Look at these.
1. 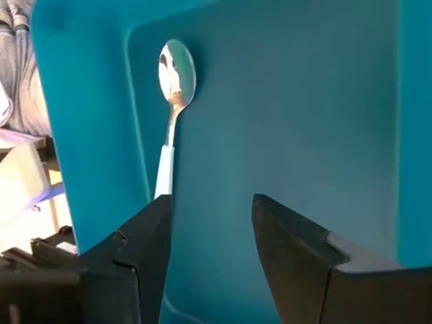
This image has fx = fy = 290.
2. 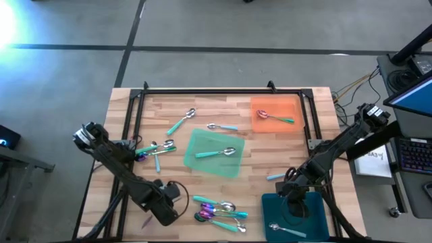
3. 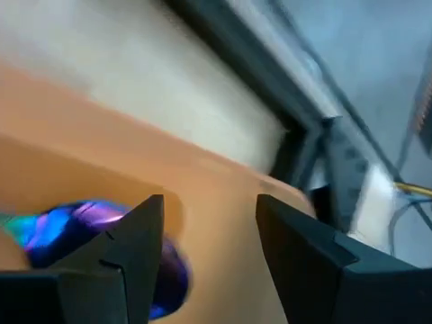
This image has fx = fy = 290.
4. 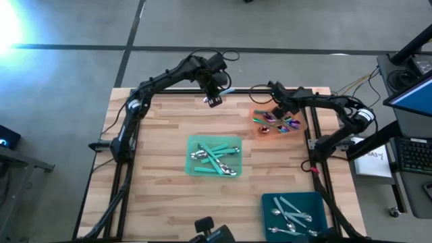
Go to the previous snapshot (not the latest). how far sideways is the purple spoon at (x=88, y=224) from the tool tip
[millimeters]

54 left

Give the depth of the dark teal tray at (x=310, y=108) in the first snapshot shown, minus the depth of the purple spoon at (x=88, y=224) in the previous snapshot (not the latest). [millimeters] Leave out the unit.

31

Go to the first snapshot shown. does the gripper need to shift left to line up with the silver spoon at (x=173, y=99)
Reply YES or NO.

YES

